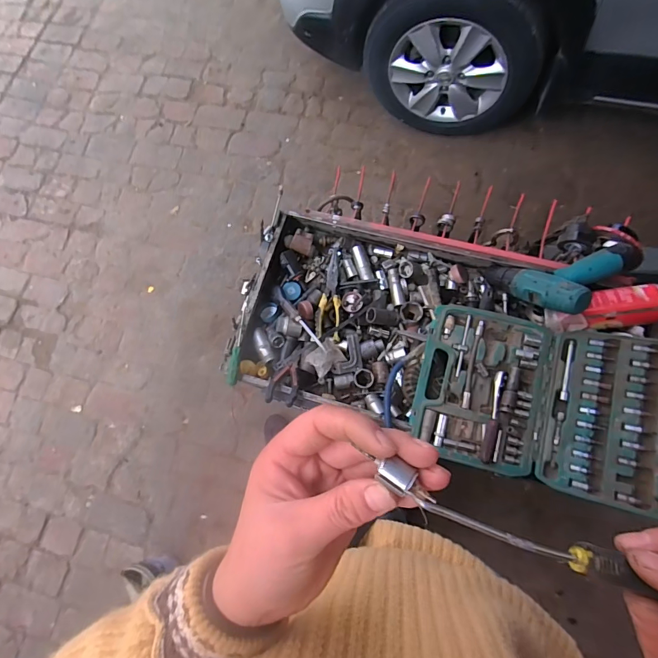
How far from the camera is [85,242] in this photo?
1.727m

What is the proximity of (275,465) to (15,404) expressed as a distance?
5.805ft

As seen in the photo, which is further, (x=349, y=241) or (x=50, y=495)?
(x=50, y=495)

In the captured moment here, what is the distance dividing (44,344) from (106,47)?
61.67 inches

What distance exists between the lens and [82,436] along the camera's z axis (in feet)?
4.780

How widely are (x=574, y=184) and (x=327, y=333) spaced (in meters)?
1.264

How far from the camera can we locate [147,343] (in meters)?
1.560

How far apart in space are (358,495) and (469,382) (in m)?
0.511

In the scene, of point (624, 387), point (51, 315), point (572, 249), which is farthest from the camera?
point (51, 315)

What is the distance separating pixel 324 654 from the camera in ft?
0.756

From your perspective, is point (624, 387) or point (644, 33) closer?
point (624, 387)

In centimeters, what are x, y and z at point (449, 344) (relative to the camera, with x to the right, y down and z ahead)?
(20.3, 2.6, 68.1)

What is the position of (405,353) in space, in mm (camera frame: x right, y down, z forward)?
(137, 45, 727)

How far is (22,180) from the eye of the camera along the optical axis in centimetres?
186.9

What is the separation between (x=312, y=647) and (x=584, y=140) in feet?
5.833

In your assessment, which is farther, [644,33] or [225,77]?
[225,77]

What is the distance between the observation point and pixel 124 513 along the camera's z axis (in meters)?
1.385

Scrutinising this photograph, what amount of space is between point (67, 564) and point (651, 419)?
168.0cm

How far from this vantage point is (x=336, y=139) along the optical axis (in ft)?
5.441

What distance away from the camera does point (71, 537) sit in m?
1.388

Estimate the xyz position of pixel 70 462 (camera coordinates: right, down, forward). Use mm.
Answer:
(-907, 467, 1418)

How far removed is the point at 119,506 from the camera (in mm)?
1392

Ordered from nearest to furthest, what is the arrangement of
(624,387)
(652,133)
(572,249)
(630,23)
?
(624,387) → (572,249) → (630,23) → (652,133)
